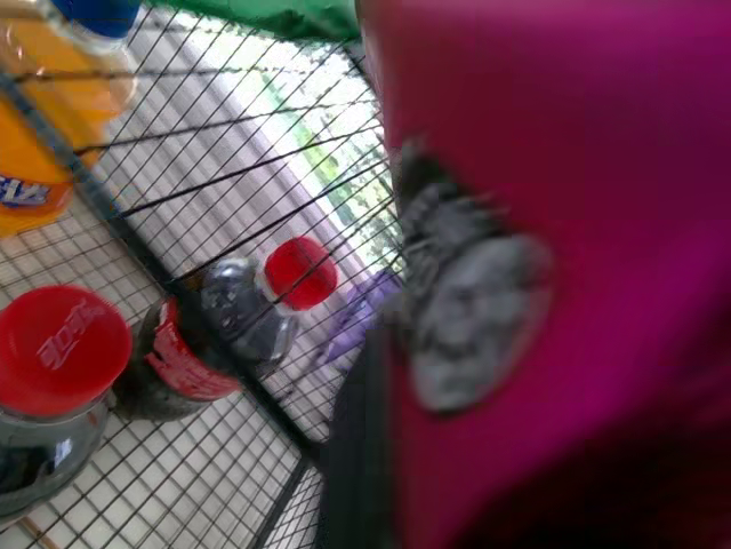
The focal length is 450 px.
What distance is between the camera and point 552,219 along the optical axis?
46 mm

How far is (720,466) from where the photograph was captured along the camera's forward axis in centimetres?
5.0

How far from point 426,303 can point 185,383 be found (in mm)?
198

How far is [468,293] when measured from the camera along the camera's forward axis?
6.5cm

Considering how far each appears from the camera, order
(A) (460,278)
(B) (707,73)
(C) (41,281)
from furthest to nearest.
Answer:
(C) (41,281) > (A) (460,278) > (B) (707,73)

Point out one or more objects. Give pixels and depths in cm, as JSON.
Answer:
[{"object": "bag", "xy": [570, 172], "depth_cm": 4.6}]

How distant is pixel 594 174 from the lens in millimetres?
45

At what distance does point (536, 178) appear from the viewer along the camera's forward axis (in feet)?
0.157

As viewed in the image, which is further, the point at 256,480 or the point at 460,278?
the point at 256,480

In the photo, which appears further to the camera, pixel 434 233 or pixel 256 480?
pixel 256 480

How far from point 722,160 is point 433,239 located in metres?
0.036

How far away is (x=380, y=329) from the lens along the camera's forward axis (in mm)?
82

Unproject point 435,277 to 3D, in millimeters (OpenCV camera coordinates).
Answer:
(12, 1, 72)

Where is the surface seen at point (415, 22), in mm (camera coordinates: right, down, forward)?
(8, -37, 65)

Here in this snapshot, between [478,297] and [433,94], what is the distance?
28 millimetres

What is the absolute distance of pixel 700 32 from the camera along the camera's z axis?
1.72 inches

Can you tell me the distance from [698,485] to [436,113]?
0.053 m

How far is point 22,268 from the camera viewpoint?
0.260m
